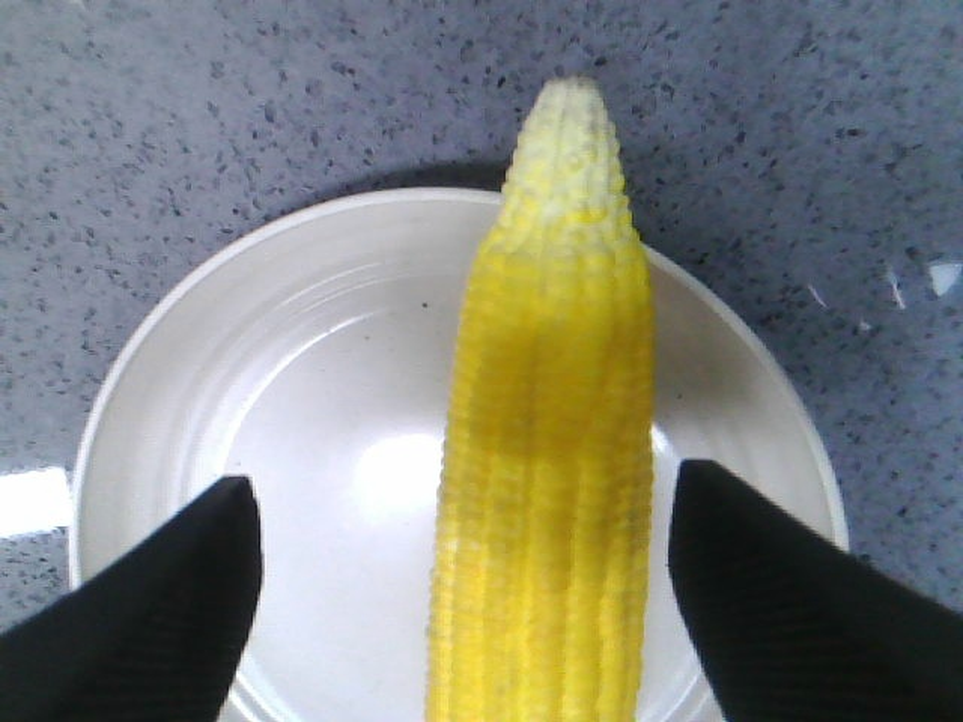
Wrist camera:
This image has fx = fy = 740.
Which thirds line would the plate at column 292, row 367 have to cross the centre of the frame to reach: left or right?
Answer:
right
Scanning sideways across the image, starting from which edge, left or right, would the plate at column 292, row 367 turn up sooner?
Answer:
left
